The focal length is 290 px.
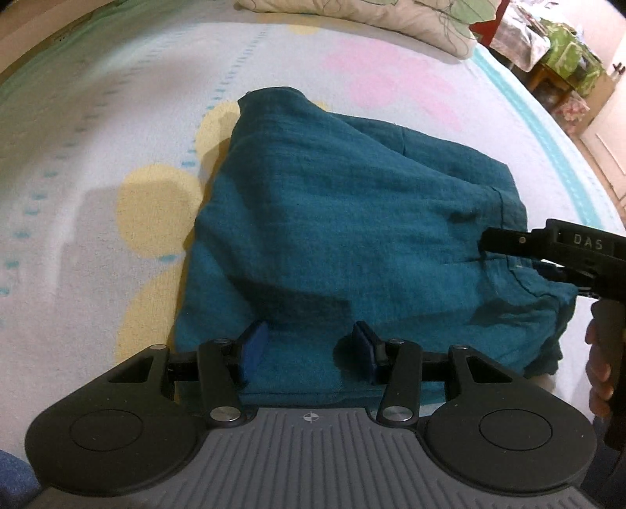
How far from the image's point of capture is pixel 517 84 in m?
0.593

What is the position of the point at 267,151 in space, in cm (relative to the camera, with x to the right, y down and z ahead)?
(-2.8, -6.8, 16.6)

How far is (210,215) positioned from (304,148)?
68 mm

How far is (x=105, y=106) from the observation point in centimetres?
23.6

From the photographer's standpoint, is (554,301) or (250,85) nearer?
(554,301)

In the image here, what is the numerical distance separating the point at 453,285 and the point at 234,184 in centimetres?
14.3

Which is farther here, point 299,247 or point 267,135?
point 267,135

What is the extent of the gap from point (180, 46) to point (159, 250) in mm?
382

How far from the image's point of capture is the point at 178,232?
182 millimetres

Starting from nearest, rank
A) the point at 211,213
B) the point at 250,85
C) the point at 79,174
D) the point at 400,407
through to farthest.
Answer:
the point at 400,407, the point at 211,213, the point at 79,174, the point at 250,85

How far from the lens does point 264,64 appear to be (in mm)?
316

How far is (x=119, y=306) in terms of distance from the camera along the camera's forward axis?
151mm

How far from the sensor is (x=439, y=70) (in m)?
0.433

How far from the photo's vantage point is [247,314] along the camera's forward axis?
141 mm

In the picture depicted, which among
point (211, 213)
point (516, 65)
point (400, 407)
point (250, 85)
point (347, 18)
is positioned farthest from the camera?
point (516, 65)

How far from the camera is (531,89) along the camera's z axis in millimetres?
1300

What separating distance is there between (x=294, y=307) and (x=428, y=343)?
0.247ft

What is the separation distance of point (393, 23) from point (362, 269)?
0.665 meters

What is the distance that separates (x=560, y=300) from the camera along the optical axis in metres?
0.163

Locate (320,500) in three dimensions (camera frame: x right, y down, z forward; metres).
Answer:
(0.001, 0.040, 0.038)

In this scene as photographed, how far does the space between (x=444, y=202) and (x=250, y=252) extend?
0.122 m

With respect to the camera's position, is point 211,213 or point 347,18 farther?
point 347,18

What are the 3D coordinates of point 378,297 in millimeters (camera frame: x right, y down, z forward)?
(32, 16, 146)
